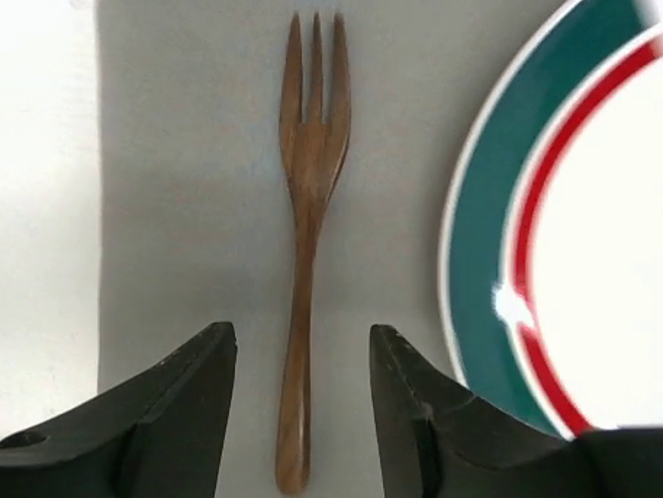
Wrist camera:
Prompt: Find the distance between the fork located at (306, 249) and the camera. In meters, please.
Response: approximately 0.199 m

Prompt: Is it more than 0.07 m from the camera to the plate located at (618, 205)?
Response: yes

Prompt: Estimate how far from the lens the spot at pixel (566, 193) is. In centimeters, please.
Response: approximately 17.9 cm

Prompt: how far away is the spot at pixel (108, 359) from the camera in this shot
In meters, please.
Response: approximately 0.229 m

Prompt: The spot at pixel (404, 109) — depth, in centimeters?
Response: approximately 18.9 cm

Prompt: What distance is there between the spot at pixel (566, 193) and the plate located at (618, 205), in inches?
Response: approximately 0.6 in

